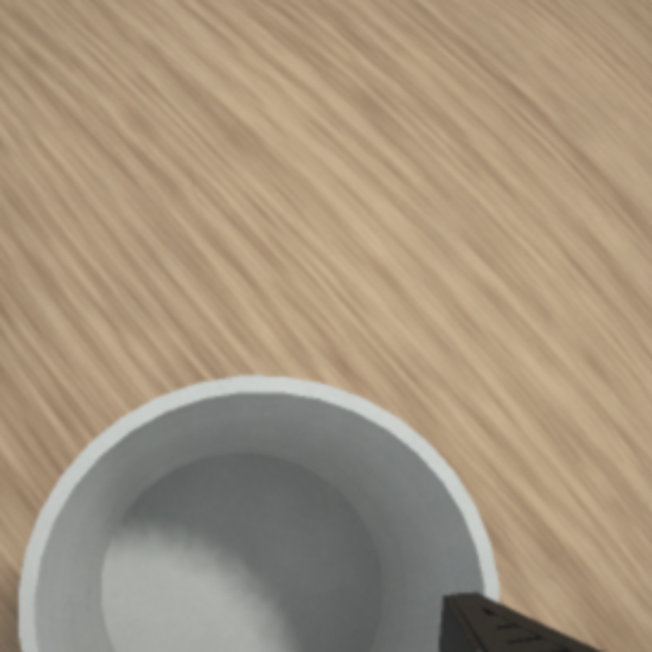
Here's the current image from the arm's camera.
Point (489, 77) or point (619, 375): which one is farther away from the camera?
Point (489, 77).
When you look at this photo, can you tell me which of the two, the mug at (252, 589) or point (110, 214), is positioned farther away from the camera that took it?
Point (110, 214).
What's the range from the camera to point (183, 214)? Give it in cm.
20.7 centimetres.
does the camera sit more than 8 centimetres from point (167, 641)
Answer yes or no.
Yes.
Let me know the depth of point (356, 29). Give it in cm.
25.4 centimetres.
How far from the mug at (252, 589) is point (183, 214)? Give it in cm.
12.3 centimetres.
